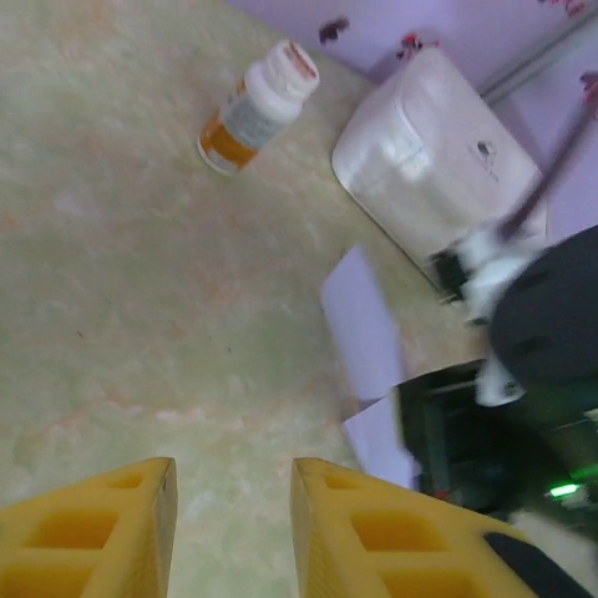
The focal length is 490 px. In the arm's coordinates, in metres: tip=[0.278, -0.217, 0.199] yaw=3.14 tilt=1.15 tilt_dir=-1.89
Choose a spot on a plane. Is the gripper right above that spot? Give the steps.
Plane: at (363, 322)
Going straight down, the gripper lands at: (4, 526)
Offset right in the picture ≈ 0.205 m
Offset up in the picture ≈ 0.148 m
Picture right, in the arm's axes = (cos(yaw), sin(yaw)) = (cos(3.14), sin(3.14)) = (-1.000, 0.002)
Picture up, in the arm's axes = (-sin(yaw), cos(yaw)) = (-0.002, -1.000)
Move = offset right × picture right + offset up × picture up = 0.205 × (-1.000, 0.002) + 0.148 × (-0.002, -1.000) = (-0.205, -0.148) m
New position = tip + move = (0.278, -0.217) + (-0.205, -0.148) = (0.073, -0.365) m
Distance to move = √((-0.205)² + (-0.148)²) = 0.253 m
Lined up (within 0.02 m)? 0.253 ≥ 0.02, so no
